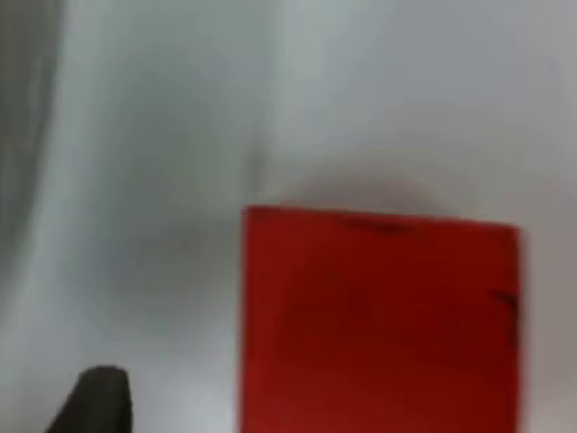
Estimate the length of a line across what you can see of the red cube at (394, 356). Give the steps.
Real span ≈ 4.7 cm
Opposite edges: (241, 354), (520, 359)
Apparent span = √((520 - 241)² + (359 - 354)²) = 279 px
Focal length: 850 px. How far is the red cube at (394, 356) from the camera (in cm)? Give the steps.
Distance = focal length × real span / apparent span = 850 × 4.7 / 279 = 14.3 cm
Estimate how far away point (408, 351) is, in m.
0.147
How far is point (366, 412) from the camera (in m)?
0.148
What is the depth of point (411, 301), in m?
0.148
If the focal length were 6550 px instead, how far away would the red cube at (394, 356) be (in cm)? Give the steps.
Distance = focal length × real span / apparent span = 6550 × 4.7 / 279 = 110.3 cm
